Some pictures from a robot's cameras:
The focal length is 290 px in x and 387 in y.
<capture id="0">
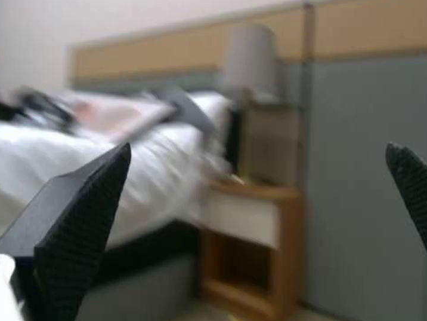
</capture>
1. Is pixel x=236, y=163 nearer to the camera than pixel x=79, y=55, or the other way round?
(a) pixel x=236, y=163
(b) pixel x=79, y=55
a
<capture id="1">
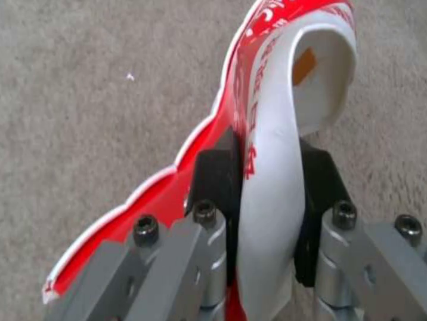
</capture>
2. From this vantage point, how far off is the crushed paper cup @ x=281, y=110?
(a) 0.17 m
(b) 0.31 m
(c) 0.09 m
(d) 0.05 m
c
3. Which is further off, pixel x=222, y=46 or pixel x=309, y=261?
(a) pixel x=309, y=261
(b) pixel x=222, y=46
b
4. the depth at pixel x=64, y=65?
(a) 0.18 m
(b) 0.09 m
a
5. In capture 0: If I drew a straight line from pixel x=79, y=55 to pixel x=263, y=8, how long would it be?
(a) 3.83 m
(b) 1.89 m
b
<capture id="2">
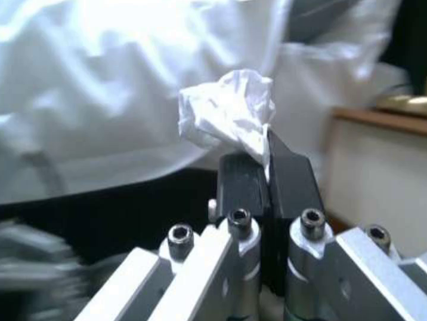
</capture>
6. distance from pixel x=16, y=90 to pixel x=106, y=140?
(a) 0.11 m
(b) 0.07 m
a
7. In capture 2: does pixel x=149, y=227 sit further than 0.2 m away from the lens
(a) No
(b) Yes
b
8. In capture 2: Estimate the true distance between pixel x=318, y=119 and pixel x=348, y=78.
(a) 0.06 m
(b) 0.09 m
b
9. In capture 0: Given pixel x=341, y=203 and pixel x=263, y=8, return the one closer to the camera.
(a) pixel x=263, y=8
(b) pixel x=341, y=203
b
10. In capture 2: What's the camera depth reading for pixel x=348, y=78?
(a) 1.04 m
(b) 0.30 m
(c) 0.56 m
c
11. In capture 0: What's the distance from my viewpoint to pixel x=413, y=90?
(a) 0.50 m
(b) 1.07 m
b
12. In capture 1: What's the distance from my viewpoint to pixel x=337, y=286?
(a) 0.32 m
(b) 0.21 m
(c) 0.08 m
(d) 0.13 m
c
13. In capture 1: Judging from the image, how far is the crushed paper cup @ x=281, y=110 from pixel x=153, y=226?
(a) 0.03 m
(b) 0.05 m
b
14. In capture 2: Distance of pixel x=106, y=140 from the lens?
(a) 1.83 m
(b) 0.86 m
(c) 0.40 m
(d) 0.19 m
c
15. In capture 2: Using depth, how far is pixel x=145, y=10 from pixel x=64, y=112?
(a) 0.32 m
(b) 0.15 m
b
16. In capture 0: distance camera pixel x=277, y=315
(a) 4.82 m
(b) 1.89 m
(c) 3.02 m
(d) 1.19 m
d
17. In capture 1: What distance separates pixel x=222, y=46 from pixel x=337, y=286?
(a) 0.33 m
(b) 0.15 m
b
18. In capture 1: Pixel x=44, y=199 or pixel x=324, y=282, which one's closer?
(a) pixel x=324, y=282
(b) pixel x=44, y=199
a
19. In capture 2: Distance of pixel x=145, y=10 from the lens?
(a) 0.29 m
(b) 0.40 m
b
